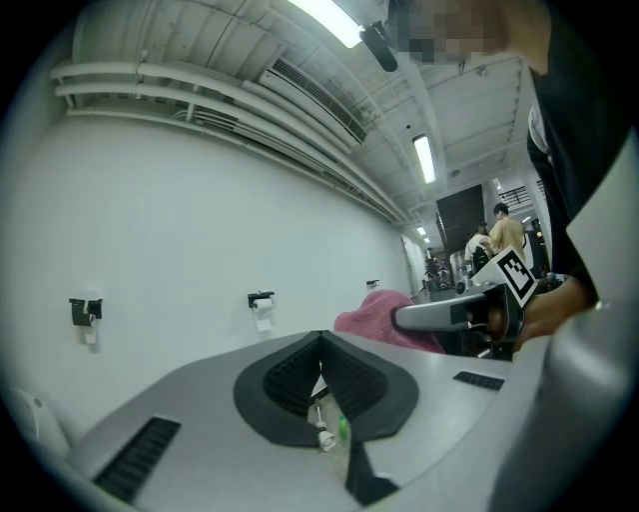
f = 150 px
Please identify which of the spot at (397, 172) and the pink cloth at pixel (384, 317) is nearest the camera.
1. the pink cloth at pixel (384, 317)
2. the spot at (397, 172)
1.
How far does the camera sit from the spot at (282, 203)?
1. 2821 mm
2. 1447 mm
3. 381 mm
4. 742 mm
2.
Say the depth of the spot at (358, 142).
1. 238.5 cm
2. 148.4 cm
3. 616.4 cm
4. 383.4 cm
2.
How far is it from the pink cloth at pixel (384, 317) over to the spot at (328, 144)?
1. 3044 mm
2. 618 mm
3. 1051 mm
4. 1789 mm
4.
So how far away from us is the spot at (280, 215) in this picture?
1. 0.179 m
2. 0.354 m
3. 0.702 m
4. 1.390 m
4.
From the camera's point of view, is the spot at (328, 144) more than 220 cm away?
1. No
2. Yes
1.
